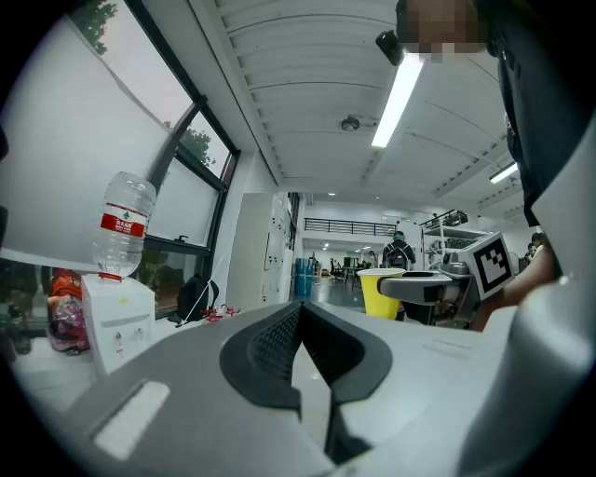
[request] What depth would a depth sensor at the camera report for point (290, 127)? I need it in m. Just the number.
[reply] 1.61
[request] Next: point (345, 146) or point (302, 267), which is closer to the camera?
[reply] point (345, 146)
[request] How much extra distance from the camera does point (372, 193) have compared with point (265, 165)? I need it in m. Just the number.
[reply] 0.59
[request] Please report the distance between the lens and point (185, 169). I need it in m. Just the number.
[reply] 0.99
